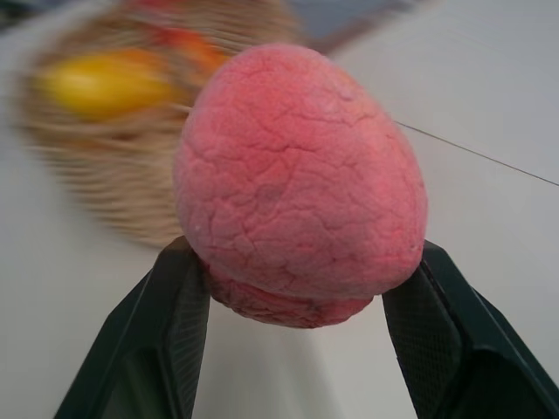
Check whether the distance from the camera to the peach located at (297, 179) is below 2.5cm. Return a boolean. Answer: false
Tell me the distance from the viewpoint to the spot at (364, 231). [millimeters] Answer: 61mm
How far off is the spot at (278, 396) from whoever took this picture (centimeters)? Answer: 17.2cm
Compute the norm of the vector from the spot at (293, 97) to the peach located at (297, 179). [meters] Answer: 0.016m
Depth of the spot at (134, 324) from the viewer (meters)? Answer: 0.061m
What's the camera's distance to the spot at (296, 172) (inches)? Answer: 2.4in
